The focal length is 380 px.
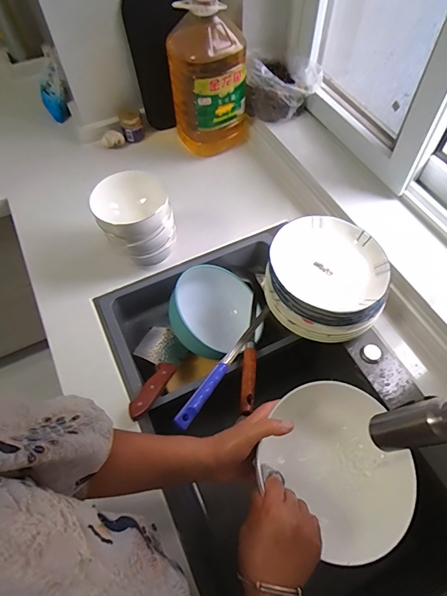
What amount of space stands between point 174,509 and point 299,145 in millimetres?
975

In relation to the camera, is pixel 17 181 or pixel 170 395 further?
pixel 17 181

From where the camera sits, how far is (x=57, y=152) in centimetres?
106.5

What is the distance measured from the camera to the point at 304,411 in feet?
1.86

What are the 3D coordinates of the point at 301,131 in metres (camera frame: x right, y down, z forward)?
(0.196, -0.419, 0.970)

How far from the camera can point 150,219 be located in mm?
633

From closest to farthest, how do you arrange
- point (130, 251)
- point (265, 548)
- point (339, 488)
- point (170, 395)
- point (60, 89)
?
point (265, 548)
point (339, 488)
point (170, 395)
point (130, 251)
point (60, 89)

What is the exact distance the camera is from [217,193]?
1.06 metres

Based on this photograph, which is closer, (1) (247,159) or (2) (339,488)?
(2) (339,488)

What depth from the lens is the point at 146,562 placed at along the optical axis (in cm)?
34.2

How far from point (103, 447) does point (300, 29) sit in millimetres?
888

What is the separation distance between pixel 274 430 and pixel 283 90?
742 millimetres

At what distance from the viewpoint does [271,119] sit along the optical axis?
3.024 feet

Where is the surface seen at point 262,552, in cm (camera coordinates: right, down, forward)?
(3.9, 25.5, 38.6)

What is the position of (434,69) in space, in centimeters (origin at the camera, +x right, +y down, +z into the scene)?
(33.2, -36.1, 60.7)

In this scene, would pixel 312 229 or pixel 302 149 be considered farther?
pixel 302 149

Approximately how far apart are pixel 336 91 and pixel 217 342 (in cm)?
60.2

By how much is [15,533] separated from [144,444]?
7.97 inches

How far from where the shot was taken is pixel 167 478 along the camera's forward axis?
44.9cm

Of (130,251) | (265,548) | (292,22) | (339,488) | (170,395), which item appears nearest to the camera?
(265,548)

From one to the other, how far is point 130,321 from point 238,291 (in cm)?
23.6

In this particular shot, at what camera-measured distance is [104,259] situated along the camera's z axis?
0.87 meters

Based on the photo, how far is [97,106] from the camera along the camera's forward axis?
3.350 feet
